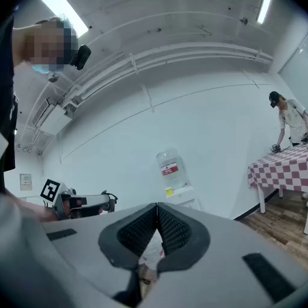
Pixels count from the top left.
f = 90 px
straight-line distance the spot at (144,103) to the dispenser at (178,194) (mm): 1503
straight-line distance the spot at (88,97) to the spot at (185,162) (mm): 2066
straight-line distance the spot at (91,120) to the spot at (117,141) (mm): 950
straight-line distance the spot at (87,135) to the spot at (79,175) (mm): 851
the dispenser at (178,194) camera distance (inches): 33.0
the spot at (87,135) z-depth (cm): 169.1
